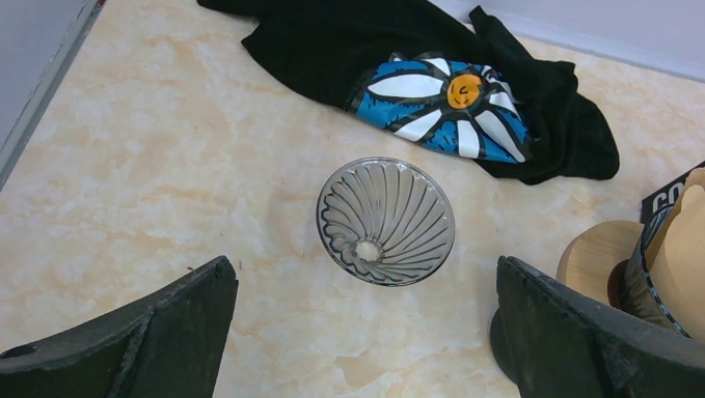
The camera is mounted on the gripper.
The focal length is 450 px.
Q1. distance from pixel (439, 368) to pixel (526, 4) in millimeters? A rough figure will do.
A1. 501

Q2. What distance is pixel (620, 239) from the camera at in millimeters? A rough figure will do.
A2. 300

Q3. What's the depth to pixel (380, 301) in millimeters? A rough figure will do.
A3. 402

Q4. From where this photo was taken, how far away is pixel (526, 4) in millimeters? A rough figure will do.
A4. 612

Q5. Pixel (439, 368): how much farther than pixel (76, 381) in millimeters? A rough figure will do.
A5. 313

